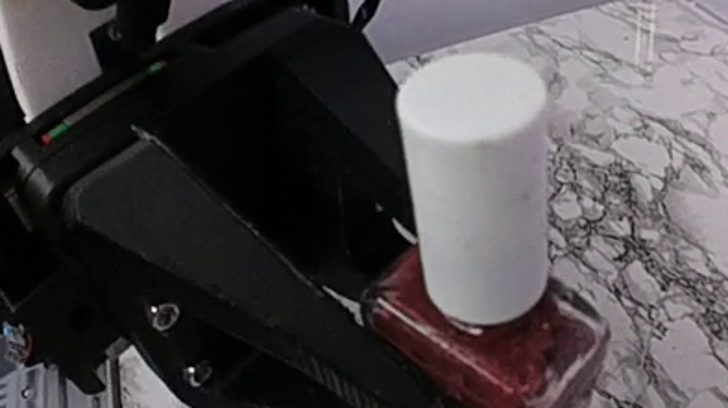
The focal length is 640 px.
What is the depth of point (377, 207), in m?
0.122
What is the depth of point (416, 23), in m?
0.734
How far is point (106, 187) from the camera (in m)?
0.092
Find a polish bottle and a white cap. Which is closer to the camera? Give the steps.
Polish bottle: at (509, 342), depth ≈ 8.6 cm
White cap: at (472, 111), depth ≈ 6.4 cm
Compare the depths: 6.4 < 8.6
Answer: white cap
